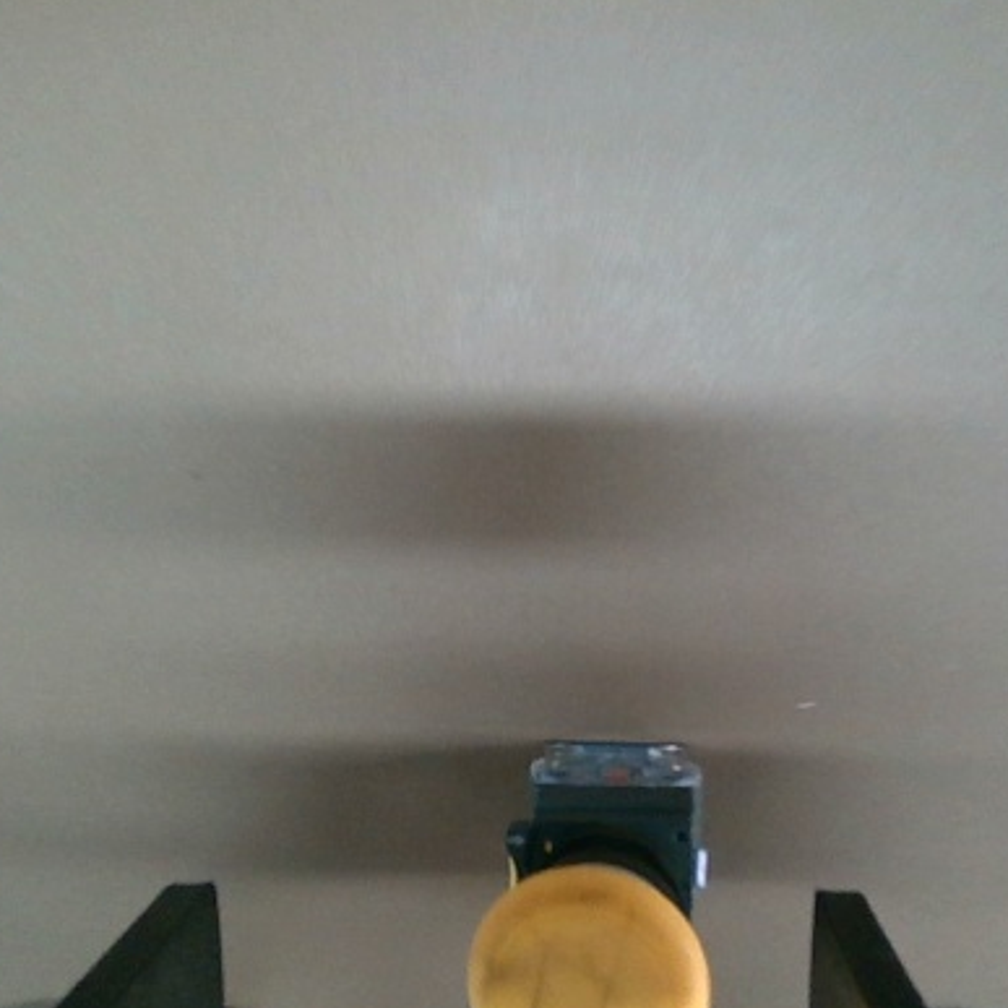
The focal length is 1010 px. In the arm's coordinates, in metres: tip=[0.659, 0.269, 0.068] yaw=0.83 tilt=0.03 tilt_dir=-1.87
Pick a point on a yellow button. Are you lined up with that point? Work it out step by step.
Yellow button: at (589, 965)
Spot straight below the gripper: (526, 917)
Gap right in the picture ≈ 0.011 m
Gap up in the picture ≈ -0.003 m
Picture right, in the arm's axes = (cos(yaw), sin(yaw)) = (cos(0.83), sin(0.83)) = (0.675, 0.738)
Picture up, in the arm's axes = (-sin(yaw), cos(yaw)) = (-0.738, 0.675)
Move = gap right × picture right + gap up × picture up = 0.011 × (0.675, 0.738) + (-0.003) × (-0.738, 0.675) = (0.010, 0.006) m
Target = tip + move = (0.659, 0.269) + (0.010, 0.006) = (0.669, 0.275) m
Length of the move = √(0.010² + 0.006²) = 0.012 m
Lined up (within 0.02 m)? 0.012 < 0.02, so yes
